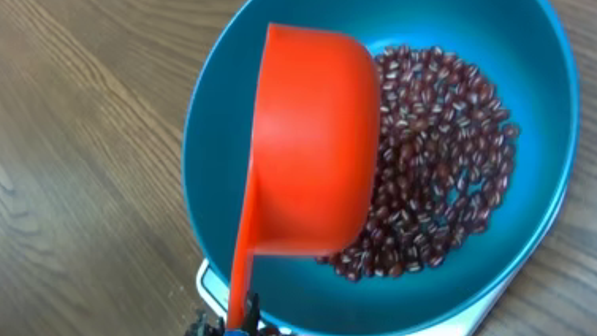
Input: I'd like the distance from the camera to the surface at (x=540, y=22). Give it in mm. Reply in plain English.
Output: By my estimate, the surface at (x=540, y=22) is 185 mm from the camera.
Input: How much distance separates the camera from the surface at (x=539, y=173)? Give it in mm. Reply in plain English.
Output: The range from the camera to the surface at (x=539, y=173) is 215 mm.
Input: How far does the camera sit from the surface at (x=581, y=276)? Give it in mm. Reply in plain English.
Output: The camera is separated from the surface at (x=581, y=276) by 249 mm.
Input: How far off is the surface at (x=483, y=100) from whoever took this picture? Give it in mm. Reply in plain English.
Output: In this image, the depth of the surface at (x=483, y=100) is roughly 238 mm.
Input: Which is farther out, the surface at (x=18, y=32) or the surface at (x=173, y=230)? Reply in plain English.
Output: Given the surface at (x=18, y=32) and the surface at (x=173, y=230), the farther one from the lens is the surface at (x=18, y=32).
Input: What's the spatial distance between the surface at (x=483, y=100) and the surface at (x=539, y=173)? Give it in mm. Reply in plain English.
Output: The segment joining the surface at (x=483, y=100) and the surface at (x=539, y=173) has a length of 42 mm.
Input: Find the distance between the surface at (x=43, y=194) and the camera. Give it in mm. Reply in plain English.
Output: The surface at (x=43, y=194) has a depth from the camera of 477 mm.
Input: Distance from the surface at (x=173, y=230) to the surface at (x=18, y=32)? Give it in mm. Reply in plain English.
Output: The vector from the surface at (x=18, y=32) to the surface at (x=173, y=230) has a length of 362 mm.
